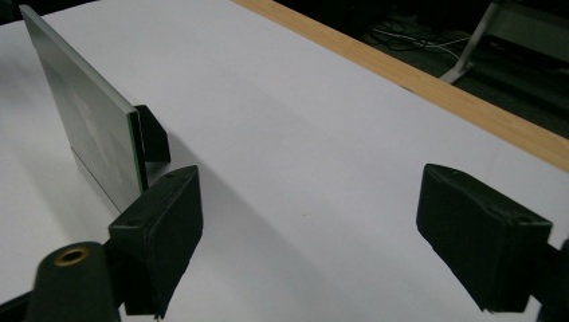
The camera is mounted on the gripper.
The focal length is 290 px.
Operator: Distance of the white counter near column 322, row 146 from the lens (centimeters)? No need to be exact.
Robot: Close to 34 cm.
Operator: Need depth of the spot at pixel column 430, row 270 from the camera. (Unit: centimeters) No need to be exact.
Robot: Roughly 26 cm from the viewpoint.
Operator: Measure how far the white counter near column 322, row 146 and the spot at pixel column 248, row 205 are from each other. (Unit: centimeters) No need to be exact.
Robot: 11 cm or so.
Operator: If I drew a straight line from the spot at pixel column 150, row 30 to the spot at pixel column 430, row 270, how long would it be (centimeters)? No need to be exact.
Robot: About 53 cm, straight-line.
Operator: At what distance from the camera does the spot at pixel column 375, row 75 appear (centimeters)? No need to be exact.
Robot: It's 44 cm away.
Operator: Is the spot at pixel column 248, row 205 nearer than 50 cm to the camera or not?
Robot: yep
